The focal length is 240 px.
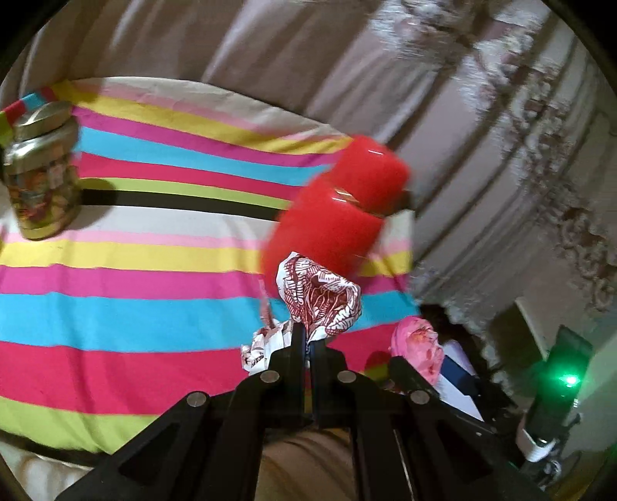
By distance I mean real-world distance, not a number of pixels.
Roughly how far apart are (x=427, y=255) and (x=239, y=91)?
104.7 centimetres

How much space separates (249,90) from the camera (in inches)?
17.32

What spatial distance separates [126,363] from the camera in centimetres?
17.7

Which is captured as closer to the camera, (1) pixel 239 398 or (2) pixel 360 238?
(1) pixel 239 398

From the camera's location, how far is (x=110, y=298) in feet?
0.677

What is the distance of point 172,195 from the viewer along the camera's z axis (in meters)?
0.360

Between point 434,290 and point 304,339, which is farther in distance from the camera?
point 434,290

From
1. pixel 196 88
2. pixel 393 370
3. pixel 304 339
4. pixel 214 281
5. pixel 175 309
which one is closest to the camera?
pixel 304 339

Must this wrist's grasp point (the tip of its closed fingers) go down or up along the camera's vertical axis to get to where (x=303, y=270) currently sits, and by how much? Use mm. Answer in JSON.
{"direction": "up", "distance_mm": 32}

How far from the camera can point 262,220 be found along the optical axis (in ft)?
1.416

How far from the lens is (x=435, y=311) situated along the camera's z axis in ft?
5.515

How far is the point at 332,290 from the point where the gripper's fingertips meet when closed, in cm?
2.7

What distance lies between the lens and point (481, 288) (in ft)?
4.671

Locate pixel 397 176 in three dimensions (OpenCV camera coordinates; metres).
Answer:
(0.096, -0.093, 0.221)

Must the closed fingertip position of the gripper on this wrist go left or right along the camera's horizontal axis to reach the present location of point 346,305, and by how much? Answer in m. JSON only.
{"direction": "right", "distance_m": 0.023}

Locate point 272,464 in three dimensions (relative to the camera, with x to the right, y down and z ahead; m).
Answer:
(-0.028, 0.173, 0.153)

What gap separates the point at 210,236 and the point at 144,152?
0.281 m

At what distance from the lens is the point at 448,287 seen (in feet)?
4.661

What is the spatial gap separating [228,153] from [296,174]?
185 mm

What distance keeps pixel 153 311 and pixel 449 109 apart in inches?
32.62

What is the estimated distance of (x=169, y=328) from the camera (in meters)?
0.228

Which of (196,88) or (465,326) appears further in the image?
(465,326)

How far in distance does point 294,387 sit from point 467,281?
74.19 inches

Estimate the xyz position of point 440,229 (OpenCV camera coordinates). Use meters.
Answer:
(0.546, -0.144, 0.838)

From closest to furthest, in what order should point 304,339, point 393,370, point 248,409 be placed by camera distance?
point 248,409
point 304,339
point 393,370

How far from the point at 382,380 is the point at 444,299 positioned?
1.680 meters

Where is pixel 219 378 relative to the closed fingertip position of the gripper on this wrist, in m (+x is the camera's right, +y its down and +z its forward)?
(-0.089, 0.085, 0.090)
